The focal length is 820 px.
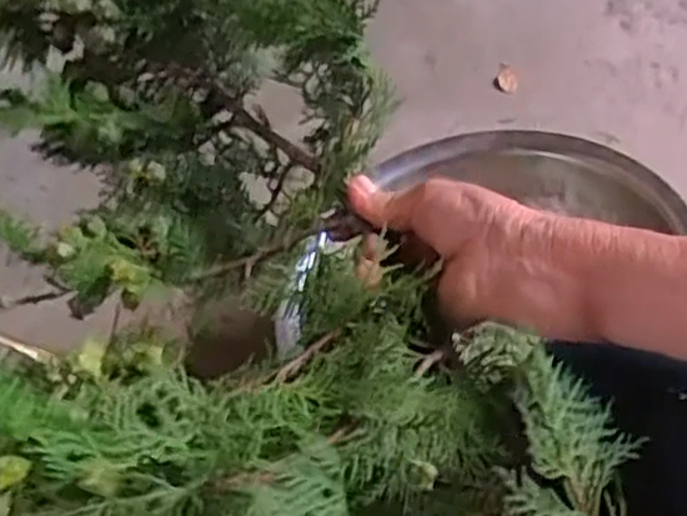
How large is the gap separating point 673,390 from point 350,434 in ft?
0.529

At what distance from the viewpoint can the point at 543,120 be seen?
3.950 feet

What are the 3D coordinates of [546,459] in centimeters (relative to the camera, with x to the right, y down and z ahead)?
(7.9, 7.8, 31.5)

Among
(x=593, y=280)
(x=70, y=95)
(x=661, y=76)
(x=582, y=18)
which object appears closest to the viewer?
(x=593, y=280)

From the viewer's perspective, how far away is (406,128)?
1.309 meters

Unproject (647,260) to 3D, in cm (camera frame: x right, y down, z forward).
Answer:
(13.8, 0.1, 35.7)

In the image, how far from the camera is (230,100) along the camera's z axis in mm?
542

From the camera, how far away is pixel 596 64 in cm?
125.4

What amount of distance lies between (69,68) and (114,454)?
29.5 centimetres

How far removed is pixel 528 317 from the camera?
392mm

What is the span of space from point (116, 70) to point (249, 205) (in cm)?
11.8

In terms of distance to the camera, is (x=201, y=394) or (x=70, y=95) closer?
(x=201, y=394)

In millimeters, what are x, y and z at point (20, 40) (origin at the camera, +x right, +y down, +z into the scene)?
(-194, -136, 555)

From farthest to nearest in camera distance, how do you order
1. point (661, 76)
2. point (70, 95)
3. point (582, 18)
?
point (582, 18) > point (661, 76) > point (70, 95)

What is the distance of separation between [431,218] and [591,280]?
92 millimetres

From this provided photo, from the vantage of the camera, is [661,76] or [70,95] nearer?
[70,95]

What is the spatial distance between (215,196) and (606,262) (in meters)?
0.280

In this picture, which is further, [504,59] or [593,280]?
[504,59]

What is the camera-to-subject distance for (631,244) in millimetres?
365

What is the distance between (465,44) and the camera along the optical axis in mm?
1328

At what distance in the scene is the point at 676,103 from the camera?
117.2 cm

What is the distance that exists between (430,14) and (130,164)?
104.1 cm

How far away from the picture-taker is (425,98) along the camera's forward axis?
4.218 ft
